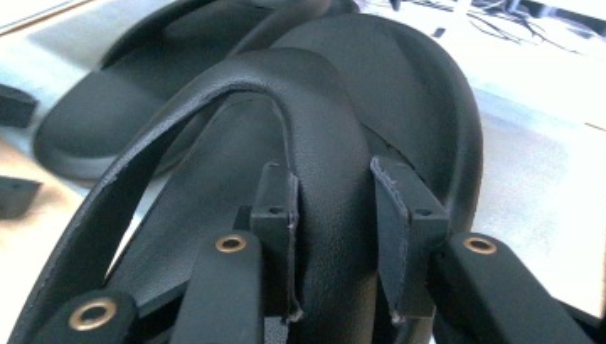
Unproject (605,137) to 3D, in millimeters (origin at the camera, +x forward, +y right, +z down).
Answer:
(269, 221, -25)

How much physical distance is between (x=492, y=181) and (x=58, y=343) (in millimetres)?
240

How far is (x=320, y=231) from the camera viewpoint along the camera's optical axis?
8.8 cm

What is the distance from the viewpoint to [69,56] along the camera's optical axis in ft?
0.946

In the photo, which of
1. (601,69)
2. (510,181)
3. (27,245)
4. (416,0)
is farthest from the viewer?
(416,0)

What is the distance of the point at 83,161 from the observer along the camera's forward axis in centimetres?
17.9

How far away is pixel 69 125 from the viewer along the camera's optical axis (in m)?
0.195

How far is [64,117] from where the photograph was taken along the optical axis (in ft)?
0.652

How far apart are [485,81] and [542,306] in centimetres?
28.8

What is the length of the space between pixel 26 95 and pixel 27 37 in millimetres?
118

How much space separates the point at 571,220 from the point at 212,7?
0.288m

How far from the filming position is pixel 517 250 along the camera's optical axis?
0.660 ft

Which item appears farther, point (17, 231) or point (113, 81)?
point (113, 81)

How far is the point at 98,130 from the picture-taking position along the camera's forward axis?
0.637ft

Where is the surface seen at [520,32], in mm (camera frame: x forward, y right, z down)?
(1575, 934, -596)

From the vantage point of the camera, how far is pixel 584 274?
0.640 ft

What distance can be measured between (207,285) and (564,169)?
26.5 centimetres

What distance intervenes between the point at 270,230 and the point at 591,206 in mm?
239

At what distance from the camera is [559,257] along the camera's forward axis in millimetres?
200

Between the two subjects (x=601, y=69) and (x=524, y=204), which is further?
(x=601, y=69)

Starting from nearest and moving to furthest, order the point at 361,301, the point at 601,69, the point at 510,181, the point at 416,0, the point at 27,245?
the point at 361,301 < the point at 27,245 < the point at 510,181 < the point at 601,69 < the point at 416,0

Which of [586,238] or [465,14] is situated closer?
[586,238]

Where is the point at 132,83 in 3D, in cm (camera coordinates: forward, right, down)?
(22.2, -10.5, -5.4)
